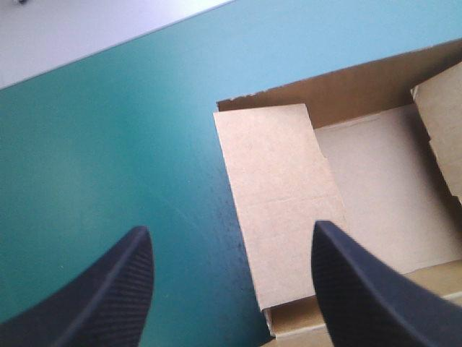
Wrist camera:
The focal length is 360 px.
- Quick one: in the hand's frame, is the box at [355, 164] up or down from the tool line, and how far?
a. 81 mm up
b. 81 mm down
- b.
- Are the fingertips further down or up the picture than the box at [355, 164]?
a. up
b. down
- b.
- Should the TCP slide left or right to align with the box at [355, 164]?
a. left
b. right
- b.
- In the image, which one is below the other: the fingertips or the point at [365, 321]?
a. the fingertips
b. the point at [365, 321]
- b.
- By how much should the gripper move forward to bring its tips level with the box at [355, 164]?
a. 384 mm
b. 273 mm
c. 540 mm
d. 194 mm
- b.
